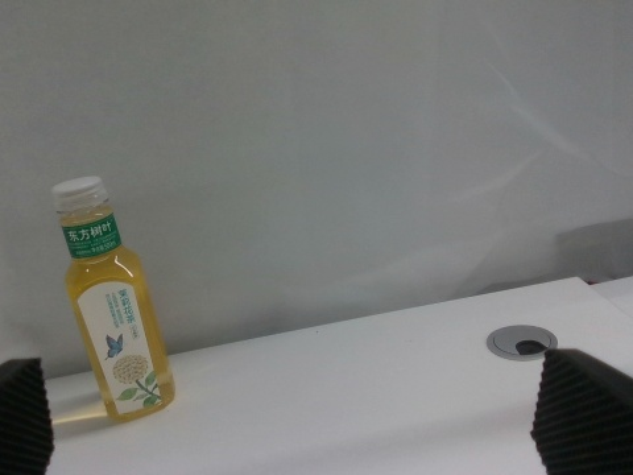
The physical length of the bottle comes to roughly 21.3 centimeters.
A gripper closing on the bottle needs an opening of about 6.2 centimeters.
